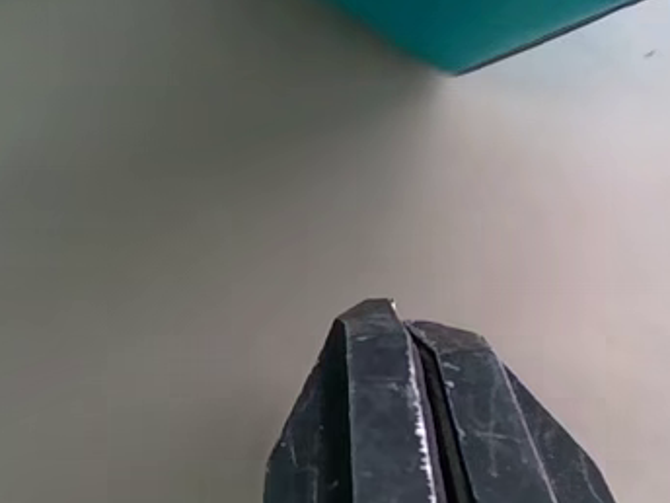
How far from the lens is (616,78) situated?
0.429 feet

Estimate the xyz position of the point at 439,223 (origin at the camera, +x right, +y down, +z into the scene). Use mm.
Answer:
(17, -4, 122)

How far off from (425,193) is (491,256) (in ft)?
0.048

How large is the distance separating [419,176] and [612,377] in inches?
1.75

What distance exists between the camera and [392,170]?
0.405ft

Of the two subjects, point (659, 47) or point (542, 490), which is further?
point (659, 47)

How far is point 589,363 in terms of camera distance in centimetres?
12.1

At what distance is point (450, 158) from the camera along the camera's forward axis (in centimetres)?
12.5

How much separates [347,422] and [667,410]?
0.075 meters

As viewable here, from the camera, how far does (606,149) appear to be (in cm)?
12.8

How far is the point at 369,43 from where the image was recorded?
0.127m

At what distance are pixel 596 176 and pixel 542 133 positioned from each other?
0.011 m

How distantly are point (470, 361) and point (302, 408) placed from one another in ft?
0.057

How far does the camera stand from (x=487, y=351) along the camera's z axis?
77 millimetres

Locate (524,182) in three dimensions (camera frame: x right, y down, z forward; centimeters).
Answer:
(3.1, -1.1, 12.5)

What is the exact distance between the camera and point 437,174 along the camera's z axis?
124 mm

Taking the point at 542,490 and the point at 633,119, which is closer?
the point at 542,490

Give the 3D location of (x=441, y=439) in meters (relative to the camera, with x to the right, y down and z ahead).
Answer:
(0.010, 0.017, 0.069)

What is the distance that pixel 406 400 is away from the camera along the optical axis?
0.070 metres

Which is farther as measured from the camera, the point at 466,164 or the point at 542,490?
the point at 466,164
